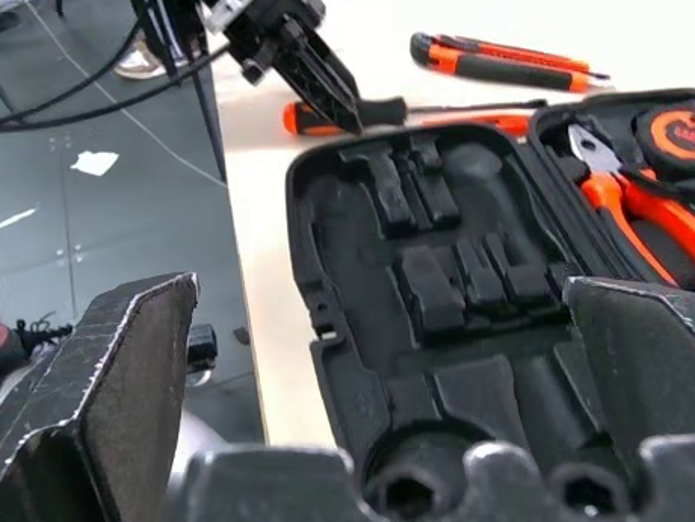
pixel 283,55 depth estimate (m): 0.362
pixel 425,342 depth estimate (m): 0.282
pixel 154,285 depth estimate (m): 0.088
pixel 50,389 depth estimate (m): 0.061
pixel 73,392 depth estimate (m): 0.060
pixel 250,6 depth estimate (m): 0.339
